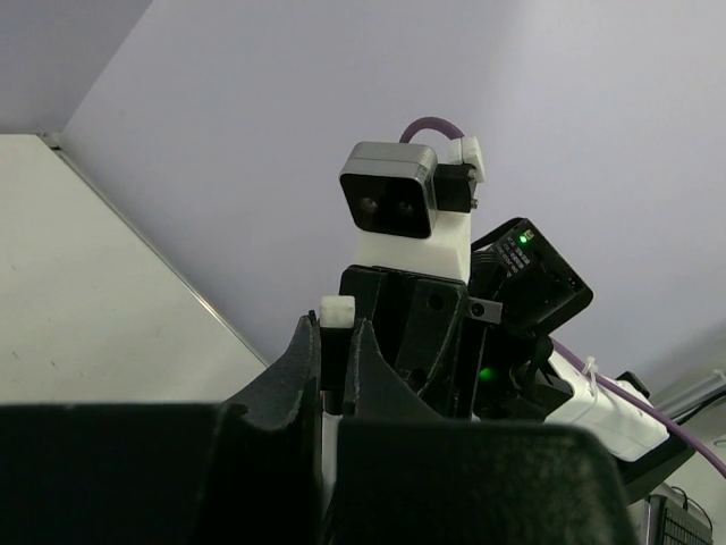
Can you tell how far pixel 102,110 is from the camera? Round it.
about 73cm
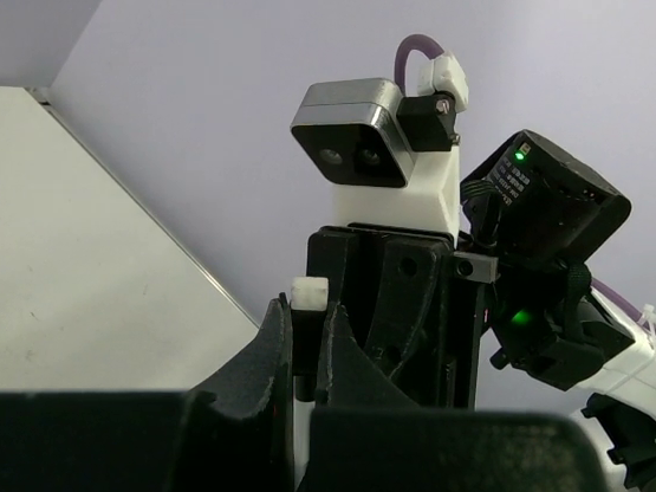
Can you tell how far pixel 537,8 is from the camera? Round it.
about 59cm
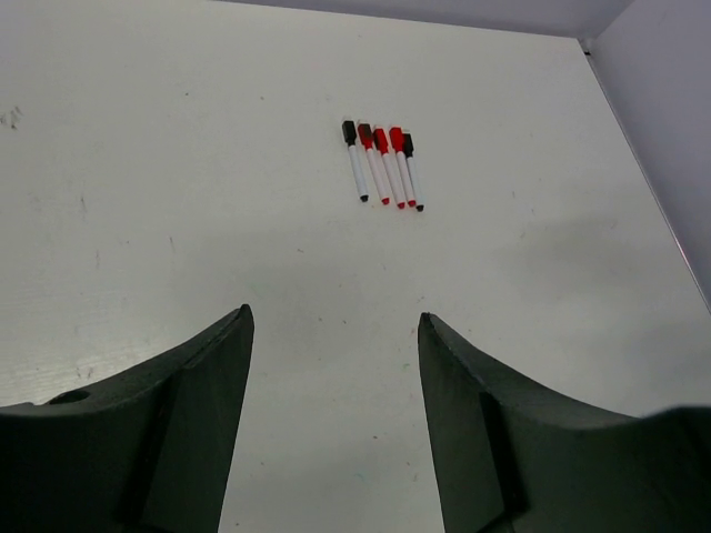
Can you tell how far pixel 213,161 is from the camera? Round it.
about 46cm
